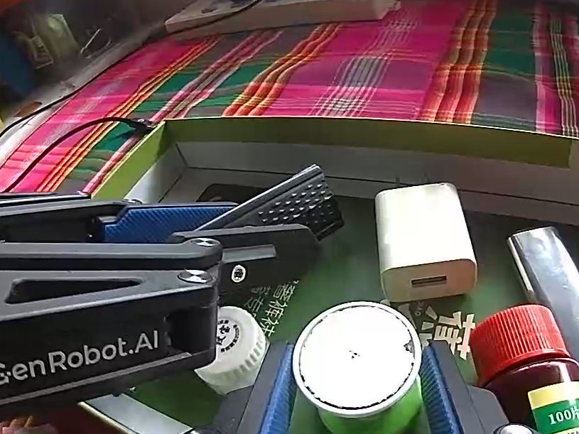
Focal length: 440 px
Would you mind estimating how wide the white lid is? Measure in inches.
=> 1.3 inches
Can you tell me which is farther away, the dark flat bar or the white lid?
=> the dark flat bar
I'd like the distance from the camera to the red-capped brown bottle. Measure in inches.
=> 4.0 inches
